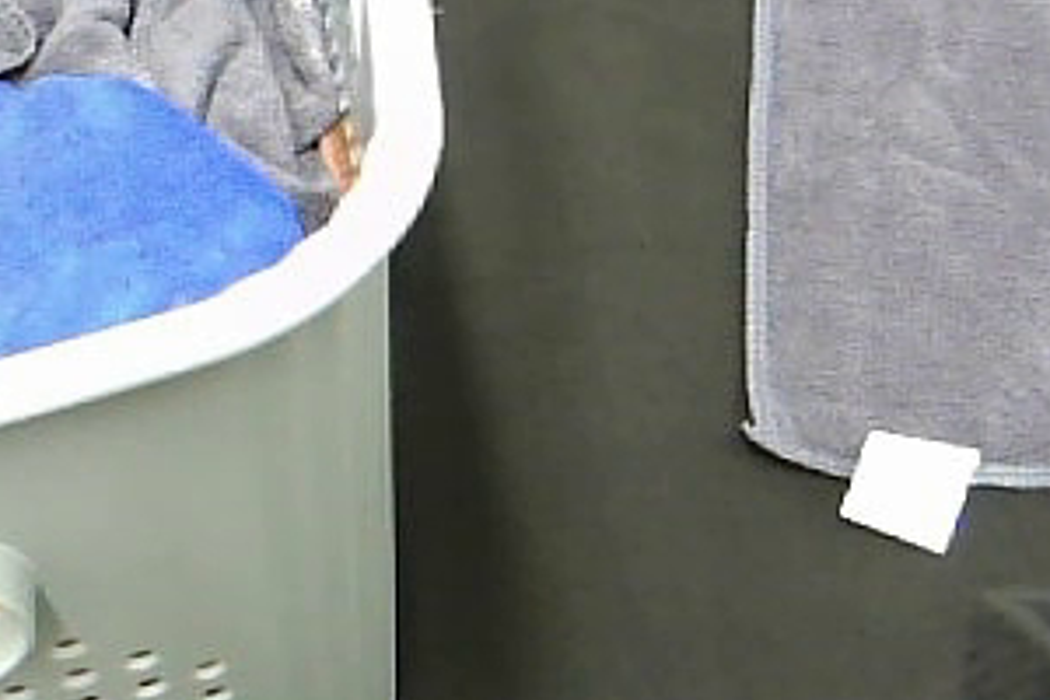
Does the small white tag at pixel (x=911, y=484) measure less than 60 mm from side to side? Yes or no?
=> yes
